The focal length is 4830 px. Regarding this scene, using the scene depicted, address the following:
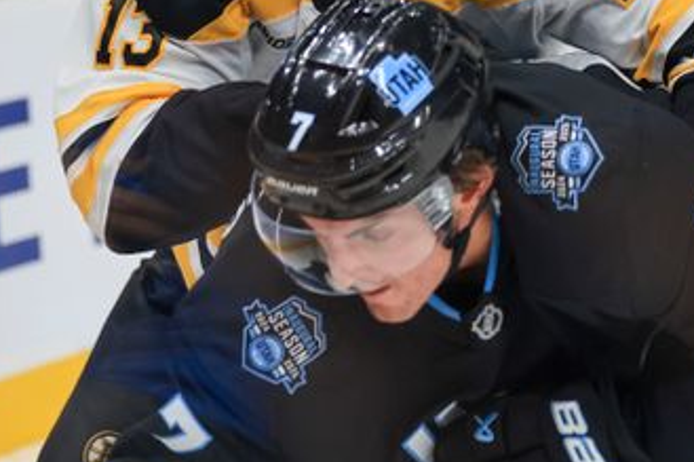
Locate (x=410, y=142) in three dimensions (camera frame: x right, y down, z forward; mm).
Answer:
(50, -70, 3841)

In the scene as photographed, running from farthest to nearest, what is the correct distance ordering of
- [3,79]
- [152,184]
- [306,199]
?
[3,79] → [152,184] → [306,199]

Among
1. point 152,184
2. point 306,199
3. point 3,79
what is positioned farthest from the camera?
point 3,79

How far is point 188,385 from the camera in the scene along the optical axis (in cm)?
434

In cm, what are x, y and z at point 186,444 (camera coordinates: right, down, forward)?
(-14, 19, 431)

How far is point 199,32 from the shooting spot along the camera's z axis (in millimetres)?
5148

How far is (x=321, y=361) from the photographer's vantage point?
4.16 meters

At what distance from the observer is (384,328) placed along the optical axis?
4192 millimetres

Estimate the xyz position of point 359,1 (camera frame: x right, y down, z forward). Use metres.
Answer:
(0.01, -0.20, 4.10)

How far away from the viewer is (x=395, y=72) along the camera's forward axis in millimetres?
3888

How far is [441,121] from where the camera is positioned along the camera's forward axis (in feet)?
12.8

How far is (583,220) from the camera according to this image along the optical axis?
13.2 feet

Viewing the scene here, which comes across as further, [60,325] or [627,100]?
[60,325]

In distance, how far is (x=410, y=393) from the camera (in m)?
4.27

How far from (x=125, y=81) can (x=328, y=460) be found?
3.30 ft

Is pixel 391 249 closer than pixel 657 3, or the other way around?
pixel 391 249

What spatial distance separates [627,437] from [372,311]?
284 millimetres

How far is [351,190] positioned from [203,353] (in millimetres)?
523

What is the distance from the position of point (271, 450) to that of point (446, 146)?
0.46 meters

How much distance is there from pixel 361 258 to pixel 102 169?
120cm

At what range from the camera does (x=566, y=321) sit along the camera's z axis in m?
4.25

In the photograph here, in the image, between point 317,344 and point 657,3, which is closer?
point 317,344

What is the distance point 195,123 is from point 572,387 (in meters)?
0.71
